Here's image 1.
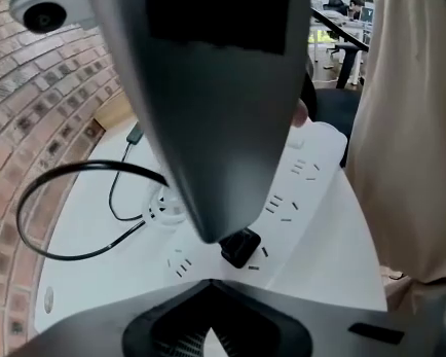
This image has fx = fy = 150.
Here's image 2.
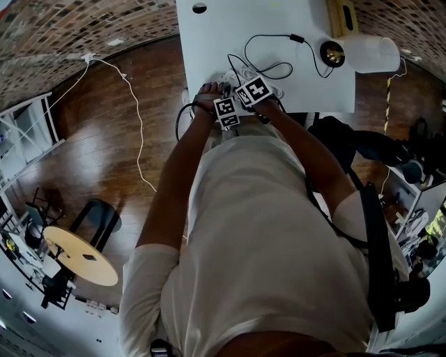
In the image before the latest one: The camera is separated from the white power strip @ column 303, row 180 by 122 millimetres.
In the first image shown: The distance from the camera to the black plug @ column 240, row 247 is 96 millimetres.
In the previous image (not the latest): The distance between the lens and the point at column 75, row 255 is 185 millimetres.
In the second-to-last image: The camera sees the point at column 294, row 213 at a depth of 109 millimetres.
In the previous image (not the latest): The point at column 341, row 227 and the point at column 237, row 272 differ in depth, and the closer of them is the point at column 237, row 272.
